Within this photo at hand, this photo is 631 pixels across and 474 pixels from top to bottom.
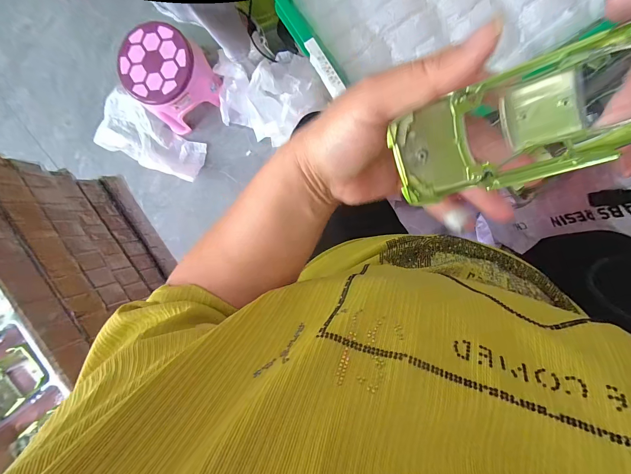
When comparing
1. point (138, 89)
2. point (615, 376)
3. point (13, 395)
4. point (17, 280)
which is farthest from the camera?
point (138, 89)

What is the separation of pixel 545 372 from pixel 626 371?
0.04 meters

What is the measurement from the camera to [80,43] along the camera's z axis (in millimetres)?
1030

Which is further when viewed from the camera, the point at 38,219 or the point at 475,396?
the point at 38,219

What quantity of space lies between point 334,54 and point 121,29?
3.198 ft

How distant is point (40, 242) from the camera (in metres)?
0.39

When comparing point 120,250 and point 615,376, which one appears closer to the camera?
point 615,376

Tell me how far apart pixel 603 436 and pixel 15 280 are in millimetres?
510

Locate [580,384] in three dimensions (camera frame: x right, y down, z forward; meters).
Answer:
(0.134, 0.075, 0.152)

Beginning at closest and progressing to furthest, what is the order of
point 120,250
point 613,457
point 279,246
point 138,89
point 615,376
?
point 613,457
point 615,376
point 279,246
point 120,250
point 138,89

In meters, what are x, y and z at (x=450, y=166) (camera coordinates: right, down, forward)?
(0.080, -0.042, 0.178)

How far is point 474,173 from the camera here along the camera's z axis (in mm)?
171

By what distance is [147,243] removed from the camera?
57.7 centimetres

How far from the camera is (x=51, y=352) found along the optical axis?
32.9cm

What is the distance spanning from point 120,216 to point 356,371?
56.7cm

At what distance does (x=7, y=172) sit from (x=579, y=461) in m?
0.62

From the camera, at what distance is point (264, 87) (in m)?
0.88

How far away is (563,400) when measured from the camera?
149 millimetres

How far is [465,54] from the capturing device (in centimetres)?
12.9

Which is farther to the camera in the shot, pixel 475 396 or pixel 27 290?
pixel 27 290

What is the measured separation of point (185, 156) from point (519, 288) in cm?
101.9

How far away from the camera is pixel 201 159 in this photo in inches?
40.28

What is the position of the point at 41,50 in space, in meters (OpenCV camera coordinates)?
(-0.942, -0.641, 1.035)
